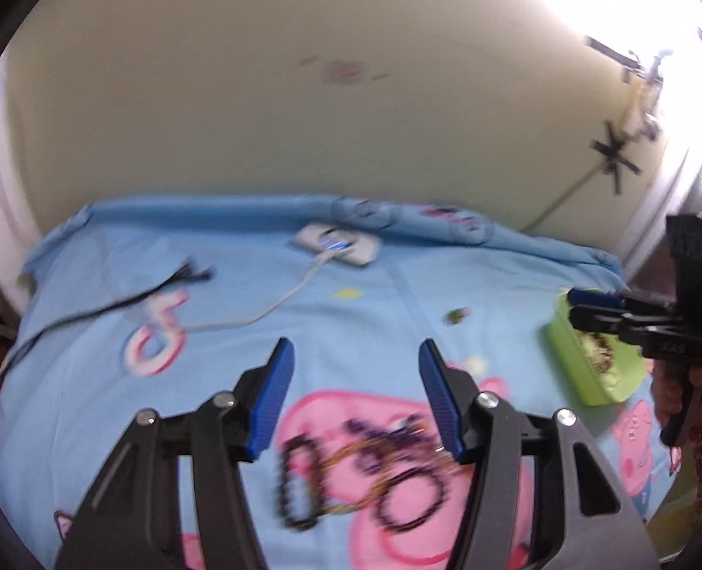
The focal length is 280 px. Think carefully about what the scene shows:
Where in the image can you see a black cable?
[123, 302]

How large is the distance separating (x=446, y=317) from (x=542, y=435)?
0.820ft

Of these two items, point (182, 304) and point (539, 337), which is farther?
point (539, 337)

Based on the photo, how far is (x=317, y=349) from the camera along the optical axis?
0.253m

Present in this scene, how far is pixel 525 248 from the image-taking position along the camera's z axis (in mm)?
393

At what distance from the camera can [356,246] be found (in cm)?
34.7

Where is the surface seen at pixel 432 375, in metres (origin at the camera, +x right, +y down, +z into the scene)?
(0.030, 0.034, 0.097)

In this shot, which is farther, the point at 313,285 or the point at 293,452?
the point at 313,285

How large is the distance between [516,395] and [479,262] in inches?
7.81

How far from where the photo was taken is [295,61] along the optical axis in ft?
0.714

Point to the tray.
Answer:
[592, 370]

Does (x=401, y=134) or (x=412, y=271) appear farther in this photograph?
(x=412, y=271)

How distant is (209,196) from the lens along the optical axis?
319 mm

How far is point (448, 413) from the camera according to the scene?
2.98 inches

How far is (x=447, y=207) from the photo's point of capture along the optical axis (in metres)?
0.376

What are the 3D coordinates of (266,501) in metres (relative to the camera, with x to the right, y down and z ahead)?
(-0.063, 0.160, 0.155)

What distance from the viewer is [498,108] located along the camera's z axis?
0.270 metres

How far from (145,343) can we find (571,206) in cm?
67.6

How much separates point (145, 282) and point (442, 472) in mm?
356
